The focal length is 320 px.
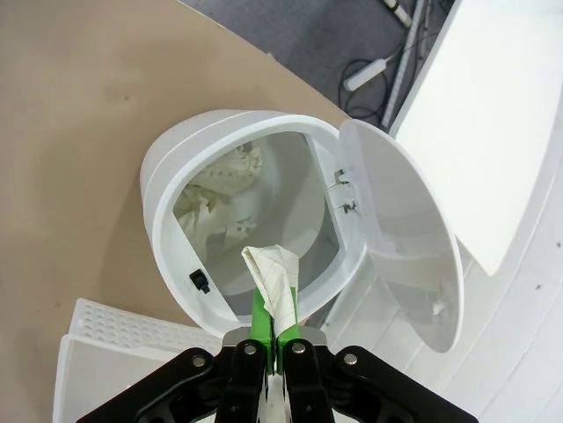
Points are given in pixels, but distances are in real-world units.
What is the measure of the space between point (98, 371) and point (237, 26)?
3.824ft

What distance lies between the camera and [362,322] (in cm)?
142.4

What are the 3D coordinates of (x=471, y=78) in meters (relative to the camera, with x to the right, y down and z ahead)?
(0.321, -0.236, 0.435)

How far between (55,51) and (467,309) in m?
1.351

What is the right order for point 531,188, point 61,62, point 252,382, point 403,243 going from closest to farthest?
point 252,382 → point 403,243 → point 61,62 → point 531,188

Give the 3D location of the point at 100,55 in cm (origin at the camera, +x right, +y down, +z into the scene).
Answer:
(-14.7, -13.3, 20.7)

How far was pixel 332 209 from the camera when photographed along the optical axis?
0.682 ft

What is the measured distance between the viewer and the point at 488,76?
0.456 m

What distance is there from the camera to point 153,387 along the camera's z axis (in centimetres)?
8.1

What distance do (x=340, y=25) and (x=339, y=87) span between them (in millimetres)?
290

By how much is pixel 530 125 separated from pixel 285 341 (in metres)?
0.829

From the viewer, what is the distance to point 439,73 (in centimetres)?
39.6

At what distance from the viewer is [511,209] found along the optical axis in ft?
2.126

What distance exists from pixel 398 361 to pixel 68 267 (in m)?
1.315

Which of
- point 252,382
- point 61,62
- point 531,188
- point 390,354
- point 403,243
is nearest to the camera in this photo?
point 252,382

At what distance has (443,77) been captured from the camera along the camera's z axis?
0.403 m

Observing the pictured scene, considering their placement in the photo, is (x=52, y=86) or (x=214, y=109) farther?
(x=214, y=109)

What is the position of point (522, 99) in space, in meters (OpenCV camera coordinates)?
(0.549, -0.272, 0.540)

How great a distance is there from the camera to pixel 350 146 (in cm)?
15.7

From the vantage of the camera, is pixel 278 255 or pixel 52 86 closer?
pixel 278 255

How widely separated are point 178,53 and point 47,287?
9.76 inches

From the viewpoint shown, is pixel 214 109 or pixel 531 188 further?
pixel 531 188

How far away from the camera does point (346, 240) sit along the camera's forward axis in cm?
21.5
